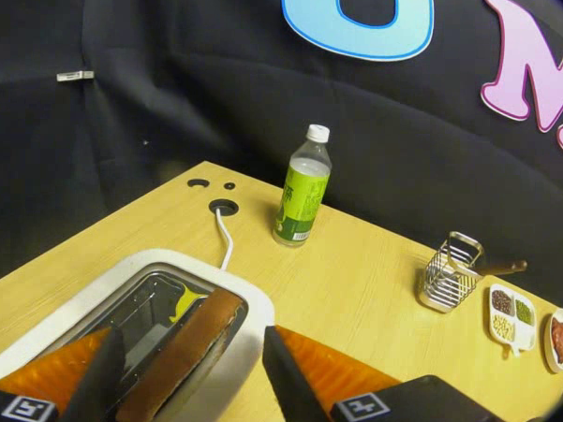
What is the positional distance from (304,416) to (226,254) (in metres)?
0.358

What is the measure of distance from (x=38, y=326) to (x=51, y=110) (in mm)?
655

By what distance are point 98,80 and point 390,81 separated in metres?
0.667

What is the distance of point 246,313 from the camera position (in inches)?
6.85

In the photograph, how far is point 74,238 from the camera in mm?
395

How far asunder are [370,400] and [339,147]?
57.7 cm

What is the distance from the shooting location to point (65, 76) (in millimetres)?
511

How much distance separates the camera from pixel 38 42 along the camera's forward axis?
409mm

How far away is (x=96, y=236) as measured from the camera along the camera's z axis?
412 millimetres

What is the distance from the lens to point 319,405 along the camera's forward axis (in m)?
0.078

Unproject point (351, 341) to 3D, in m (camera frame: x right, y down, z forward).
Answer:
(0.098, 0.184, 0.349)

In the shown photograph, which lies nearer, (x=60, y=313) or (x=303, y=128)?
(x=60, y=313)

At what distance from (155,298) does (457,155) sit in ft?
1.889

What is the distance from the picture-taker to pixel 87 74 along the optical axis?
0.566 meters

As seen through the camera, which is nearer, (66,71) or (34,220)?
(66,71)

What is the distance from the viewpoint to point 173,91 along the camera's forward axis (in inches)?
25.86

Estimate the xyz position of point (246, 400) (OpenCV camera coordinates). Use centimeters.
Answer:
(-2.0, 21.7, 25.1)

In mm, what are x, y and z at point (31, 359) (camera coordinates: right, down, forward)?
(-119, 90, 99)

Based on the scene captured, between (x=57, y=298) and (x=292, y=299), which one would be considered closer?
(x=57, y=298)

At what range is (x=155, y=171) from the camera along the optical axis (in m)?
0.807

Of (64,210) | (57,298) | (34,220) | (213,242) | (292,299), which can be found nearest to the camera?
(57,298)

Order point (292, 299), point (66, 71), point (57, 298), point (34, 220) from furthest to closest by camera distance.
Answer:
point (34, 220) > point (66, 71) > point (292, 299) > point (57, 298)

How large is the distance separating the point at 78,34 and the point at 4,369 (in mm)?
783
